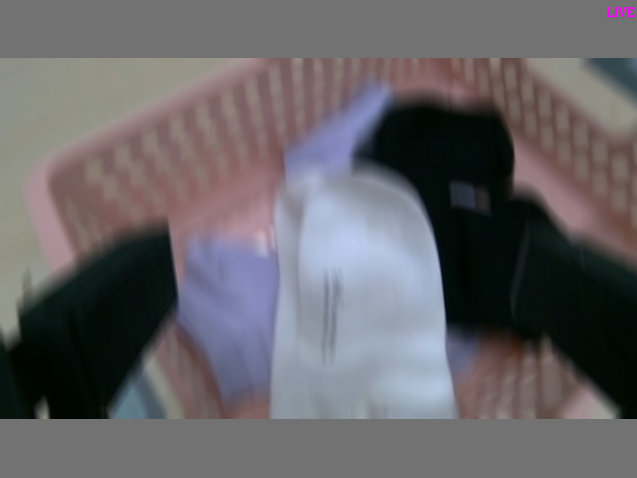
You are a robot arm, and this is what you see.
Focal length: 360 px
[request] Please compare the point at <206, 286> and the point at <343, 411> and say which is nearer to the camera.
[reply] point at <343, 411>
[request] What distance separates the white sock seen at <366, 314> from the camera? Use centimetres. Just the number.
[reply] 19.3
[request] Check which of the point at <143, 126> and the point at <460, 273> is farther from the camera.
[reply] point at <460, 273>
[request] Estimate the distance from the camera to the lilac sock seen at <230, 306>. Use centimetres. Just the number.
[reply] 21.2
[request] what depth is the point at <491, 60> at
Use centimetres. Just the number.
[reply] 25.0
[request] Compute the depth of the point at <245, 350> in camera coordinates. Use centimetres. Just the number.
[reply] 20.3
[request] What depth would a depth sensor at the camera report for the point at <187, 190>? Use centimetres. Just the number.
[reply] 22.5
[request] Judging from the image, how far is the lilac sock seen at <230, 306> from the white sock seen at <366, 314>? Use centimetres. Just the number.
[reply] 8.1
